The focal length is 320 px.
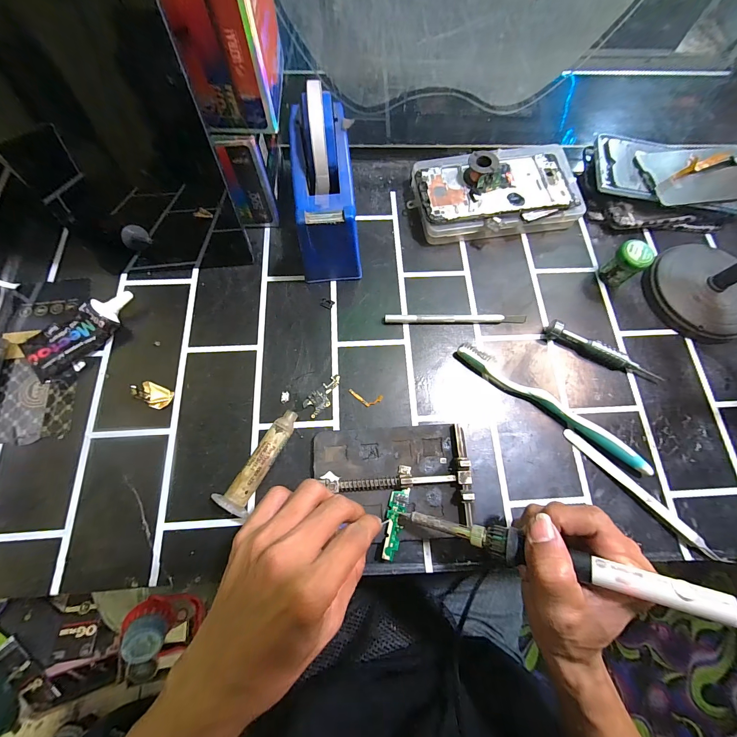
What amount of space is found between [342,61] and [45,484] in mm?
453

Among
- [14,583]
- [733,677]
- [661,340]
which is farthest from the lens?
[733,677]

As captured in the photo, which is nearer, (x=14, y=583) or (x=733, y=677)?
(x=14, y=583)

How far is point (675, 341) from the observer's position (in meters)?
0.324

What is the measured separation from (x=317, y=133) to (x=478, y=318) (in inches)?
8.58

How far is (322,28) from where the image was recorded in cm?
28.0

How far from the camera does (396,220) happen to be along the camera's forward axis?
36.0 cm

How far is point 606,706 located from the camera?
21.2cm

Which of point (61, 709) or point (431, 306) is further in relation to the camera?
point (61, 709)

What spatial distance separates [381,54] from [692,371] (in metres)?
0.421

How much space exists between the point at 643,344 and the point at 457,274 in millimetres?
195

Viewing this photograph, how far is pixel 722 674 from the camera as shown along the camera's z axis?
0.873m

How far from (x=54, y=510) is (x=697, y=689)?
4.920ft

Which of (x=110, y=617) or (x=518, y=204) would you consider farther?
(x=110, y=617)

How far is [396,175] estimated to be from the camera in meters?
0.380

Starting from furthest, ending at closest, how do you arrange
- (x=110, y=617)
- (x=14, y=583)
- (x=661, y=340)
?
(x=110, y=617)
(x=661, y=340)
(x=14, y=583)

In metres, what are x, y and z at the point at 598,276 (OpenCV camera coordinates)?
(0.242, -0.097, 0.341)

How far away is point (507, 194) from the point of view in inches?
13.19

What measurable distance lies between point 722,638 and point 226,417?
4.747 feet

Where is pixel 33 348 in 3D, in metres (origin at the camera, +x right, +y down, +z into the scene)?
(-0.293, -0.017, 0.282)

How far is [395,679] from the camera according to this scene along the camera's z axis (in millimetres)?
315

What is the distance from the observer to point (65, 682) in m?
0.725

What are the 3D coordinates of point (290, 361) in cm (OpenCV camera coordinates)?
(-7.4, -0.6, 30.5)
